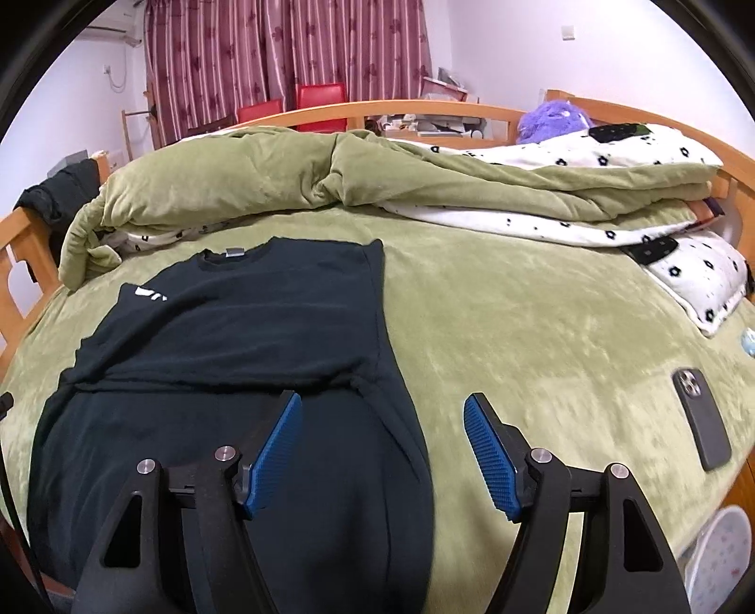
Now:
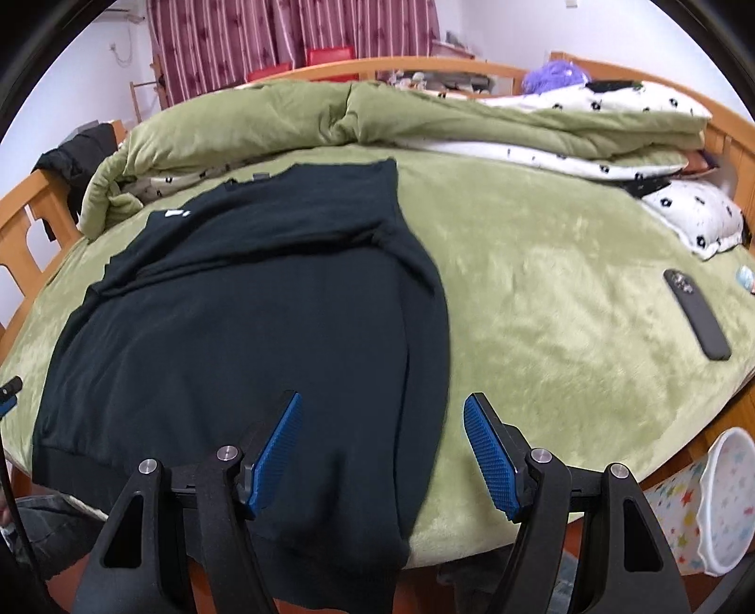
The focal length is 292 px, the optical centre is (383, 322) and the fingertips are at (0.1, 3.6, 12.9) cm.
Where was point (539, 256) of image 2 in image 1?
[544, 394]
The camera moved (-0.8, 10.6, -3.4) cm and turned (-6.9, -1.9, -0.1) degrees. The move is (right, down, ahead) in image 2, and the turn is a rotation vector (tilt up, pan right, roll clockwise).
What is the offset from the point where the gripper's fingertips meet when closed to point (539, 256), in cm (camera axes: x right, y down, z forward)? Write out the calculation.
Same point in image 1: (544, 394)
Lens distortion: too large to triangulate
Depth ≈ 26.9 cm
Right of the camera ≈ 16.3 cm
Down from the camera ≈ -6.9 cm
From the fingertips = (right, down, depth) - fingertips = (16.3, -6.9, 26.9) - (0.1, 3.6, 12.9) = (16.2, -10.5, 14.0) cm
Between the fingers? no
